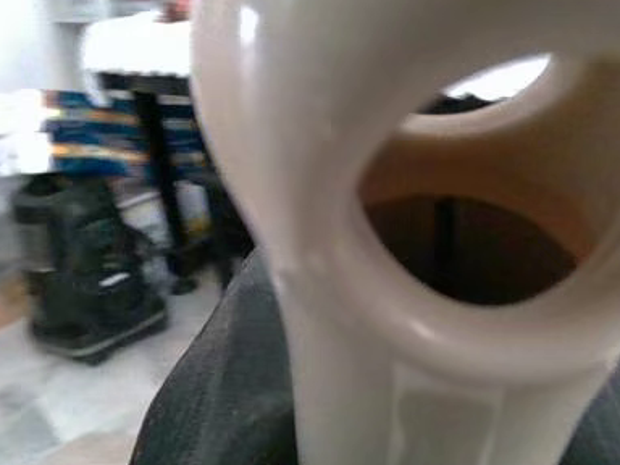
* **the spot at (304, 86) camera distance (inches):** 2.3
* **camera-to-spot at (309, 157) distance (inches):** 2.3
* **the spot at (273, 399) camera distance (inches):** 2.3
